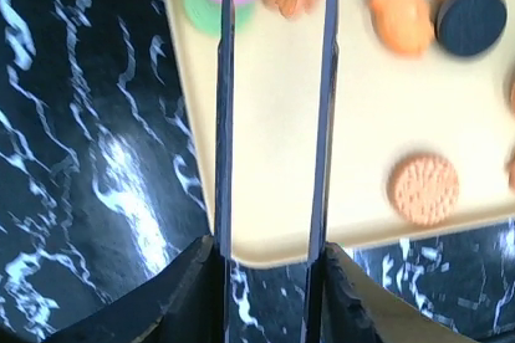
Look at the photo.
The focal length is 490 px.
Rotating the picture 90 degrees counterclockwise, which would sit farther right, the orange fish-shaped cookie @ <401, 11> or the round dotted cookie @ <422, 185>?
The round dotted cookie
Would cropping away the left half of the photo leave the round dotted cookie @ <422, 185> in it?
Yes
Say the pale yellow tray @ <437, 102> is blown rightward. Does it drift toward the edge or the middle of the image?
The edge
If the camera pans left, does the pale yellow tray @ <437, 102> leave the frame earlier or later than whatever is at the centre right now?
Earlier
